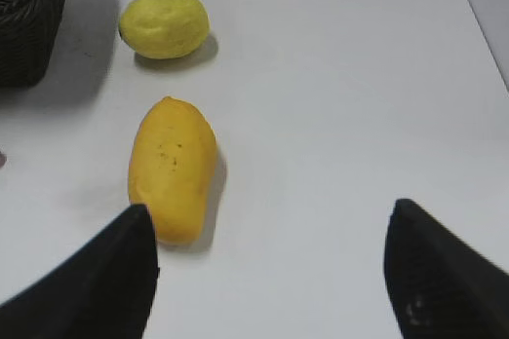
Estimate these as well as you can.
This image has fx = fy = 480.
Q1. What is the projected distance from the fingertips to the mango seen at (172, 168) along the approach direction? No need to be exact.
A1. 19 centimetres

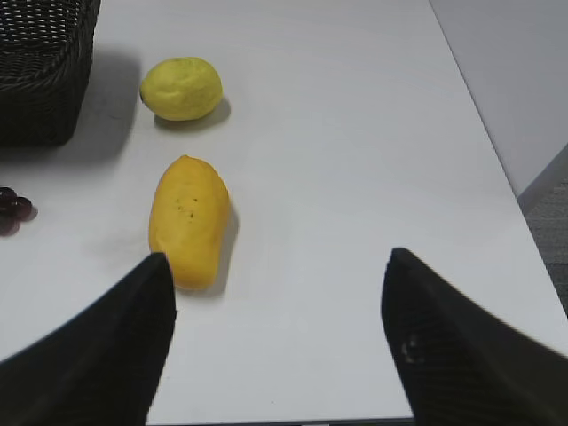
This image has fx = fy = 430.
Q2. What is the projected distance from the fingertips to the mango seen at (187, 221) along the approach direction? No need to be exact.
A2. 19 centimetres

